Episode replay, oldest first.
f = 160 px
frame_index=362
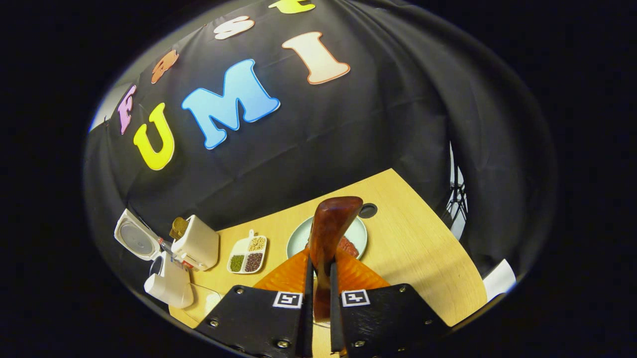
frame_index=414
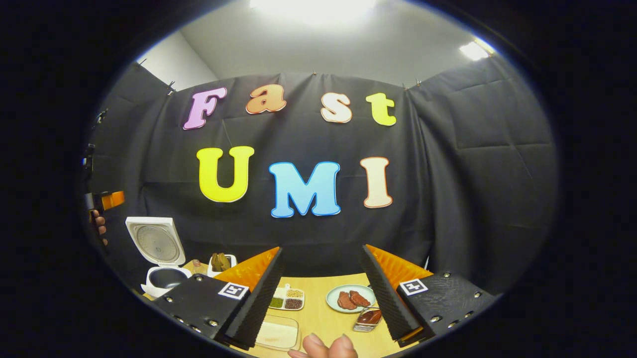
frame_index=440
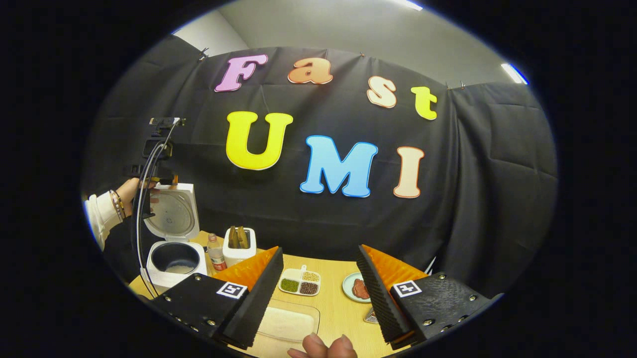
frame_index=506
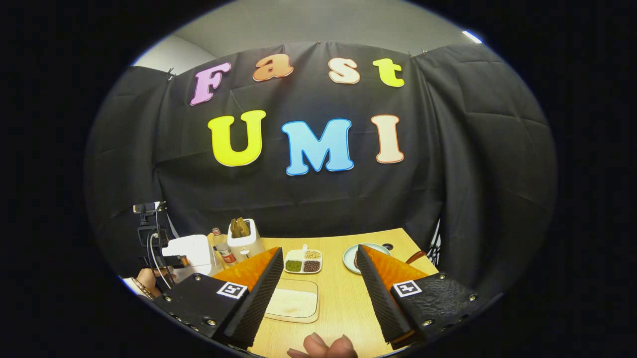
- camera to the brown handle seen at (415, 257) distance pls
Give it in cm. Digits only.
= 51.4
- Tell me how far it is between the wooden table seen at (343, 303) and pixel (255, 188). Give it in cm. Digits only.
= 68.8
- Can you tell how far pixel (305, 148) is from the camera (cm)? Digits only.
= 75.0
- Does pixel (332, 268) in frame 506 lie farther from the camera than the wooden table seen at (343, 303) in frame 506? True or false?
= true
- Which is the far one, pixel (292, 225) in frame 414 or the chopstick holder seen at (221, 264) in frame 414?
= pixel (292, 225) in frame 414
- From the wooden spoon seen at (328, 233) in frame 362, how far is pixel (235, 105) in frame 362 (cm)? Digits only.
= 57.2
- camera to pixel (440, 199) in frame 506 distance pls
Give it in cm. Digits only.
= 77.2
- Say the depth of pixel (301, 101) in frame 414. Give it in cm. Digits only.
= 78.9
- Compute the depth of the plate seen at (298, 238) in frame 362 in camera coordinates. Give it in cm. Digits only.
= 39.0
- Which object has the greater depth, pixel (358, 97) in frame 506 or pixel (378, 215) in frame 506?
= pixel (378, 215) in frame 506
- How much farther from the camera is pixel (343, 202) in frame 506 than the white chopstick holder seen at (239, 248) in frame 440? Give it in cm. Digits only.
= 38.1
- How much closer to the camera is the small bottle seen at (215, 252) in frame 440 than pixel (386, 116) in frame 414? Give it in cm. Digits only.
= 46.9
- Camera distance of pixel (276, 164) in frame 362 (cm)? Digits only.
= 55.8
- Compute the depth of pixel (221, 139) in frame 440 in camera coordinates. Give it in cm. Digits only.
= 63.3
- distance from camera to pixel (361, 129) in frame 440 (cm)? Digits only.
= 70.5
